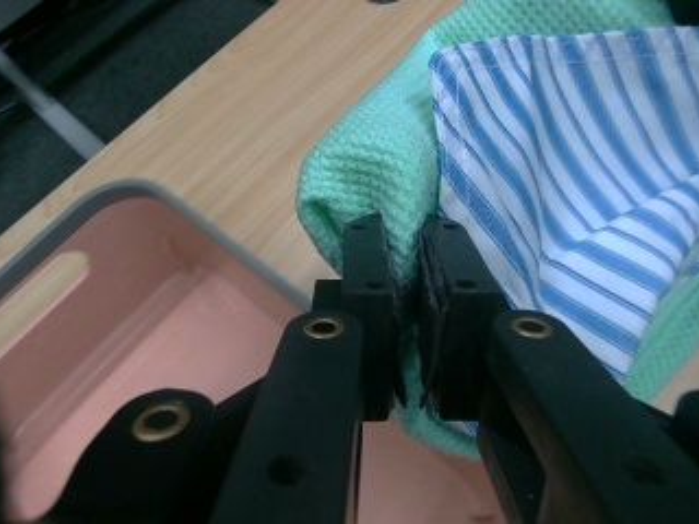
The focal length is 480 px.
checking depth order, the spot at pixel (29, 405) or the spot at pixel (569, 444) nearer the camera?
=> The spot at pixel (569, 444), it seems.
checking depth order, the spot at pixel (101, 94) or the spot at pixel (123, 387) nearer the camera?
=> The spot at pixel (123, 387), it seems.
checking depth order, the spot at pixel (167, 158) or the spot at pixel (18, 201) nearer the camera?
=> The spot at pixel (167, 158), it seems.
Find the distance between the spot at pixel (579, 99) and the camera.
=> Estimated at 12.2 cm.
